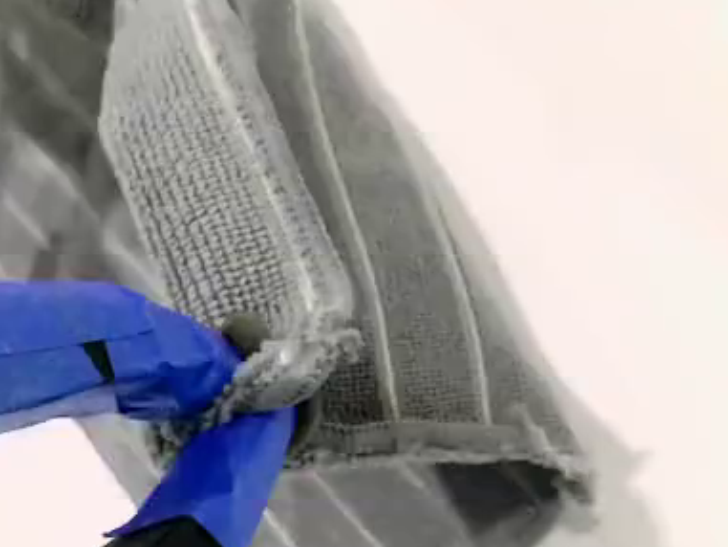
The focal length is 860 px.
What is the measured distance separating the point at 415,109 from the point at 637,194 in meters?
0.060

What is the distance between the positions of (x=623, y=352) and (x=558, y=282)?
0.075 feet

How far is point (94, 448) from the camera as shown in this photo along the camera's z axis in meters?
0.315

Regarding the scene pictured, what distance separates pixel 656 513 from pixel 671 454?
1.5 centimetres

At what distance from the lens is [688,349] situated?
0.200m

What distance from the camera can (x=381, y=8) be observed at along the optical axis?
22.7 cm

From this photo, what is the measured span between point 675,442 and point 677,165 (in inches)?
2.54

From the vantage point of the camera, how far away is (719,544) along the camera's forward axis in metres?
0.200

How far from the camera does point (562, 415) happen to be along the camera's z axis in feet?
0.702

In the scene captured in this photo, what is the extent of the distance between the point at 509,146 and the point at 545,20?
30 millimetres

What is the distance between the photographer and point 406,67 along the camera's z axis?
0.739 feet

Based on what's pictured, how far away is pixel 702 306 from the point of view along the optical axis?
0.196m

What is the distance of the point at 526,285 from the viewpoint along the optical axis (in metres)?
0.219

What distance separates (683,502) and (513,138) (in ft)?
0.314

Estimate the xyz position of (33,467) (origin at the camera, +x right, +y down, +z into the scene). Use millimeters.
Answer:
(-130, 76, 334)

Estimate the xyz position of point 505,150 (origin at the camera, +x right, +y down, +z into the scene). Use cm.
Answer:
(3.5, -3.0, 21.4)

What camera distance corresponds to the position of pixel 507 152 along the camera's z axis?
0.703 ft

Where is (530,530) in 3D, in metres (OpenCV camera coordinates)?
(0.043, 0.066, 0.220)
